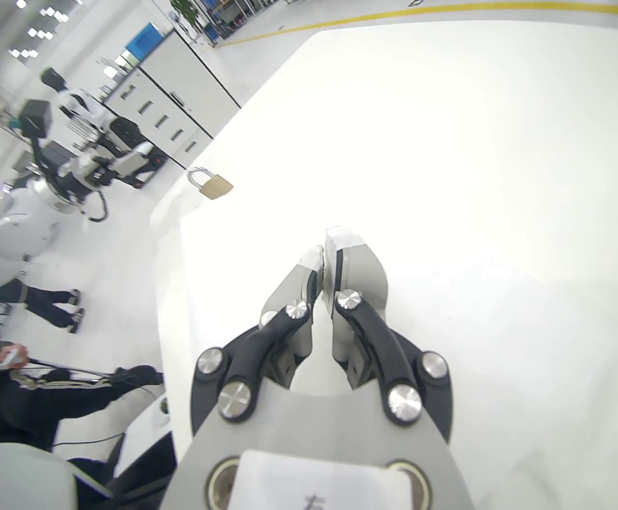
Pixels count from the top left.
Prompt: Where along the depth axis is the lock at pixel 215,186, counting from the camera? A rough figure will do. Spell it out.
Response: thirty-seven centimetres

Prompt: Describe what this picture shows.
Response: A robot gripper with closed jaws points over a white table with a padlock near its edge, while people, cabinets and robotic equipment are visible in the room behind.

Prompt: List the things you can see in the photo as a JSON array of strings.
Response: ["gripper", "white table", "padlock", "cabinets with drawers", "robotic equipment", "people", "yellow floor line", "plant"]

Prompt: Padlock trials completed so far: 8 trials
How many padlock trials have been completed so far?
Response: 8 trials

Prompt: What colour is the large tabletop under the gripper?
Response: White

